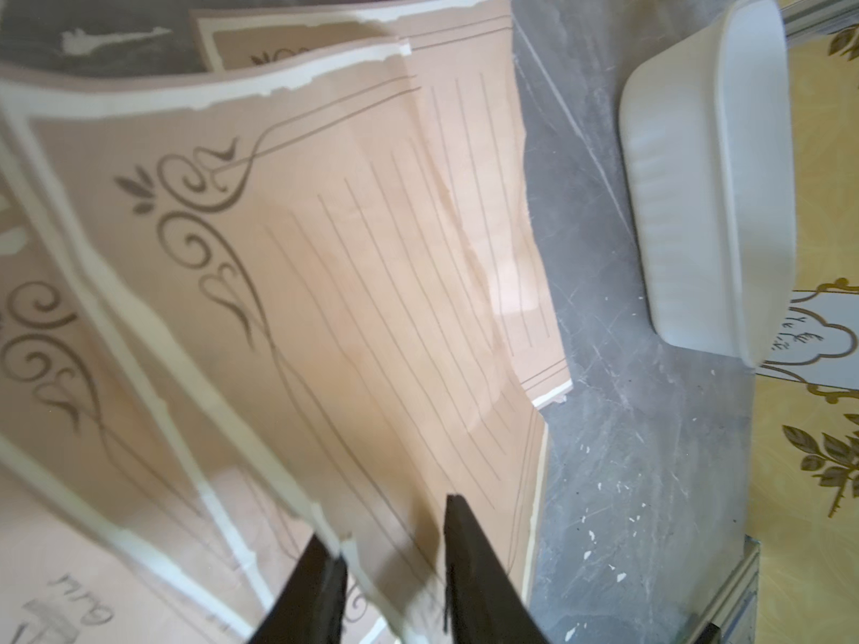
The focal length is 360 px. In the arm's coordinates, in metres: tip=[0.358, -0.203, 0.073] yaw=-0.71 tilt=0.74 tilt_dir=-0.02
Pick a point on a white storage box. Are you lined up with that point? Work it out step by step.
White storage box: pixel (699, 184)
Going straight down, the gripper lands at: (306, 442)
Error right in the image: about 0.251 m
Error up in the image: about 0.126 m
Image right, in the arm's axes = (cos(yaw), sin(yaw)) = (cos(-0.71), sin(-0.71)) = (0.758, -0.652)
Image up, in the arm's axes = (-sin(yaw), cos(yaw)) = (0.652, 0.758)
Move = error right * image right + error up * image up = 0.251 * (0.758, -0.652) + 0.126 * (0.652, 0.758) = (0.272, -0.068) m
New position = tip + move = (0.358, -0.203) + (0.272, -0.068) = (0.630, -0.271) m
Distance to move = sqrt(0.272^2 + (-0.068)^2) = 0.280 m
Lined up (within 0.02 m)? 0.280 >= 0.02, so no
